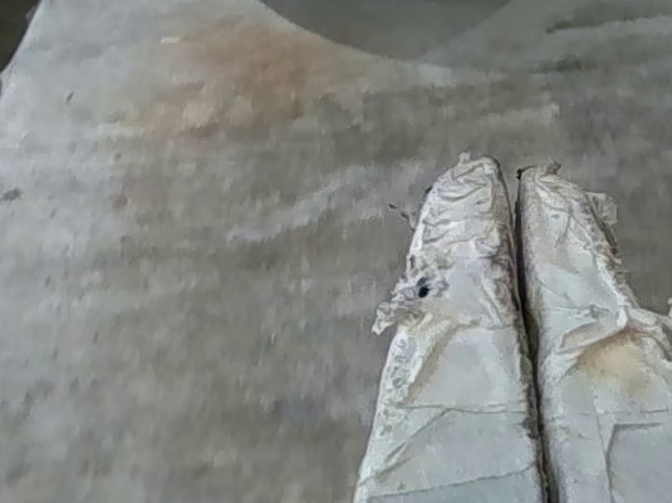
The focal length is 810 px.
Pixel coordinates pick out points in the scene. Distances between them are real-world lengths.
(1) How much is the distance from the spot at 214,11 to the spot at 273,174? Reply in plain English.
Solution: Roughly 38.5 centimeters in a straight line.
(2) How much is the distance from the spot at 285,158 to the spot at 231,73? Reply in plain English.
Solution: Roughly 20.3 centimeters in a straight line.
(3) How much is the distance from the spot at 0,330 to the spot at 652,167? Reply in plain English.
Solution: Roughly 76.5 centimeters in a straight line.
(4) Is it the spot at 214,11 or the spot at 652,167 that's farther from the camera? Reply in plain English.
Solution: The spot at 214,11 is farther.
